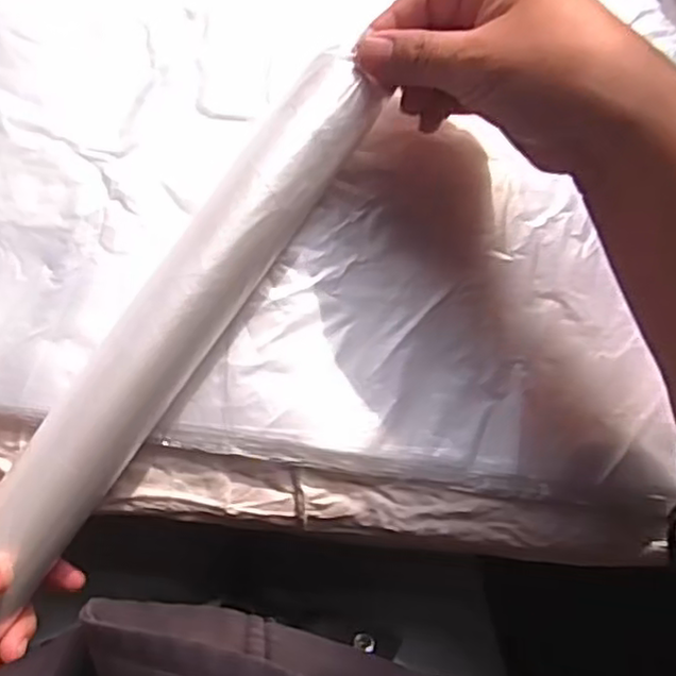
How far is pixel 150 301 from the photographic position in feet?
0.946

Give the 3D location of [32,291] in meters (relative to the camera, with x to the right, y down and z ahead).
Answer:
(-0.143, -0.021, 0.309)

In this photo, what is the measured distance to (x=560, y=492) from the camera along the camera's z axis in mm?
349

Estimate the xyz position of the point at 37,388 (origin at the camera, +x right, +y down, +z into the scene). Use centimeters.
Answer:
(-14.0, 2.4, 30.3)

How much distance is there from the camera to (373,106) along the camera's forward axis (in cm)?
32.3

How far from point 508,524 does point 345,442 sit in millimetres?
89

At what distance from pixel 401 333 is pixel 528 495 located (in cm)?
9.6

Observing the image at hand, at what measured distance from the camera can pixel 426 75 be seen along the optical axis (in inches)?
12.08

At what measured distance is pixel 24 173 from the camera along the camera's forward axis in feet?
1.041

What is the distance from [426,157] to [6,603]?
0.910 feet

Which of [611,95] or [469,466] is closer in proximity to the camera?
[611,95]

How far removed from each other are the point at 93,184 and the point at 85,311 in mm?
60

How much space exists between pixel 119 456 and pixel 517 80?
21.2cm

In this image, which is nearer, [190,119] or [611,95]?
[611,95]

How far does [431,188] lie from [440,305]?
5.6cm

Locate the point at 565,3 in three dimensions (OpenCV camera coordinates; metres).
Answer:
(0.077, -0.118, 0.291)

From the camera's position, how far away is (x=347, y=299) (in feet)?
1.126

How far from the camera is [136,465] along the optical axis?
318mm

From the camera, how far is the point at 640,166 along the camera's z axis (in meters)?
0.286

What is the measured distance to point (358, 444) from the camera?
0.330 m
